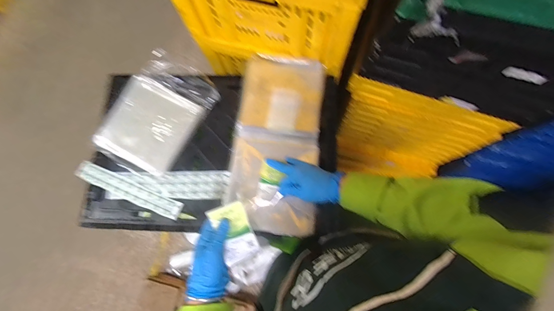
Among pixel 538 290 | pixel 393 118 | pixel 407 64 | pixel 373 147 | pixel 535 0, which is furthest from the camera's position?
pixel 373 147

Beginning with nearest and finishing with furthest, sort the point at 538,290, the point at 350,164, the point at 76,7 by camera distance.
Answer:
1. the point at 538,290
2. the point at 350,164
3. the point at 76,7

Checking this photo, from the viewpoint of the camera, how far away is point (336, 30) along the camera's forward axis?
482 mm

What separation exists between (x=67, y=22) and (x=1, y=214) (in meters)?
1.29

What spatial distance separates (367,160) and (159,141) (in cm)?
78.8

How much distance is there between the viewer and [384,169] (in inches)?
39.77

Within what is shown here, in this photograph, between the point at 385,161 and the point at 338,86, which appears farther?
the point at 385,161

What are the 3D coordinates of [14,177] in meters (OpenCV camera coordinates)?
(-1.518, 0.125, 1.448)

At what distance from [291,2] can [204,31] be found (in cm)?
26.8

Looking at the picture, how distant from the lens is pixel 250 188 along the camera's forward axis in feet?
1.87

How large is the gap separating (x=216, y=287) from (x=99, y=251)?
1.37 meters

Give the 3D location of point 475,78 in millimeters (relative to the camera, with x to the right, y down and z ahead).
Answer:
(386, -150, 486)

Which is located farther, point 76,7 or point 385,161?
point 76,7

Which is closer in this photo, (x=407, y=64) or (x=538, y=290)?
(x=538, y=290)

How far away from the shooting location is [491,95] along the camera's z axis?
0.51 metres

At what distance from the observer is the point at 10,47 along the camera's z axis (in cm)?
166.0

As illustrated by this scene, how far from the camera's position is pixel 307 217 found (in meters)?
0.56

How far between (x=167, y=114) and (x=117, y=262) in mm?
1209

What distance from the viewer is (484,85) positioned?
0.49 m

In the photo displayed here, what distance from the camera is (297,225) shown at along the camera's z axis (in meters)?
0.55

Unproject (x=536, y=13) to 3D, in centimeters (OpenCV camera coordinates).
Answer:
(31.4, -17.2, 30.3)

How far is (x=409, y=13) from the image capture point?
403 mm

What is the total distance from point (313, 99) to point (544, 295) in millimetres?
492
